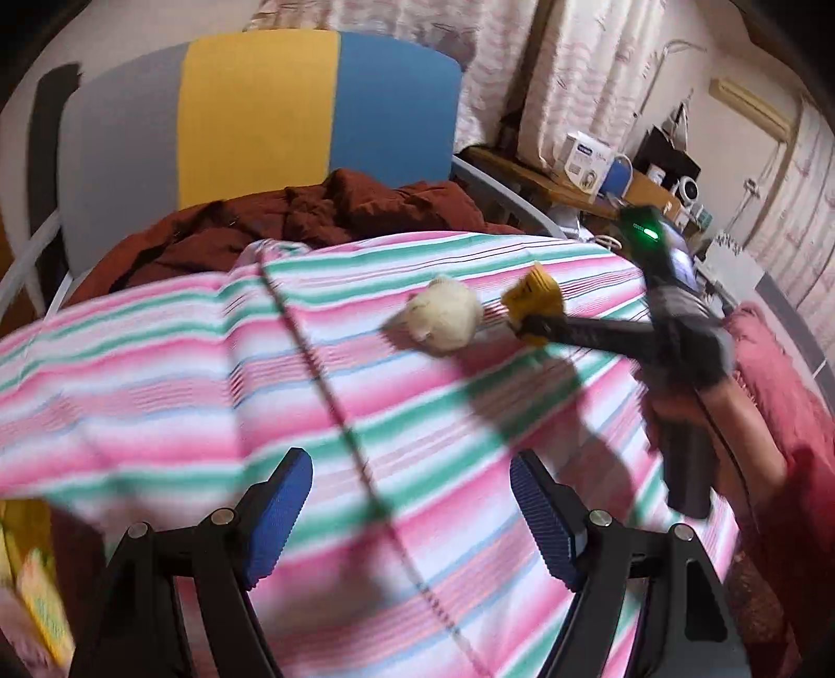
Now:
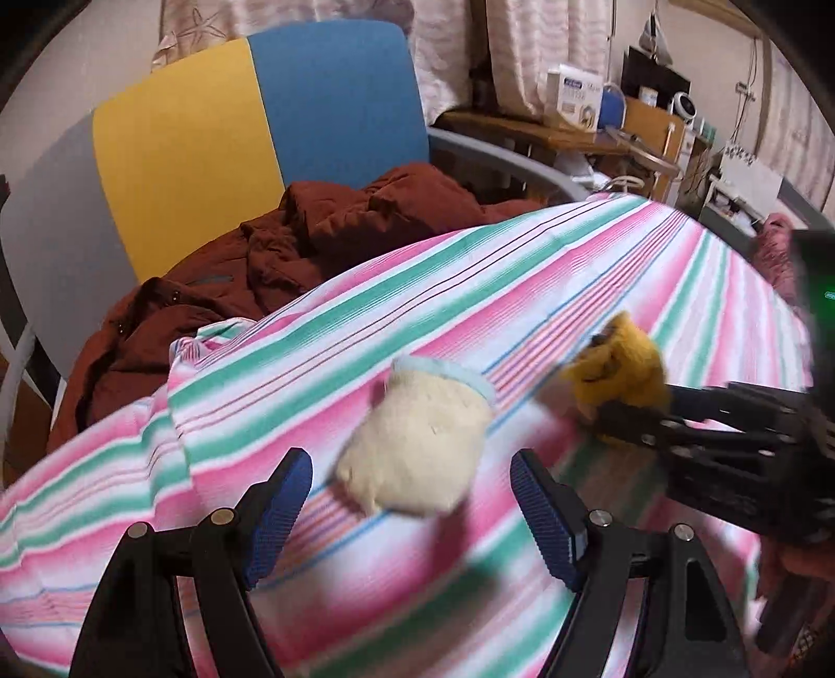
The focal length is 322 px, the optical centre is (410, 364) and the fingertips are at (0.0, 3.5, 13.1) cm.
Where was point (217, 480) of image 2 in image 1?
[305, 316]
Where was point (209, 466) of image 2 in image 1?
[299, 305]
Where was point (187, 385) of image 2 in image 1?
[280, 262]
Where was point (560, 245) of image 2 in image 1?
[532, 259]
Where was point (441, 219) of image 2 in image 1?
[459, 222]
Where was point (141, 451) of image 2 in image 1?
[219, 300]
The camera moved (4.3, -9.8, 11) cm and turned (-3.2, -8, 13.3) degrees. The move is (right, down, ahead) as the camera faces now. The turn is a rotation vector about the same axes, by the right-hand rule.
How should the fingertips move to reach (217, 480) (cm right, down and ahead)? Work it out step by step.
Match in image 1: (305, 316)
Lens distortion: too large to triangulate
Depth by eye ≈ 14.0 cm
Right of the camera ≈ -10.2 cm
Down from the camera ≈ 6.1 cm
Offset = (right, down, depth) - fingertips = (-10.2, 6.1, 14.0) - (0.0, 3.5, 13.1) = (-10.2, 2.6, 0.9) cm
Between the fingers? no
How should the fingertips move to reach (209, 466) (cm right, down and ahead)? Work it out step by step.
Match in image 1: (299, 305)
Lens distortion: too large to triangulate
Depth by eye ≈ 14.3 cm
Right of the camera ≈ -10.9 cm
Down from the camera ≈ 5.5 cm
Offset = (right, down, depth) - fingertips = (-10.9, 5.5, 14.3) - (0.0, 3.5, 13.1) = (-10.9, 2.0, 1.2) cm
Between the fingers? no
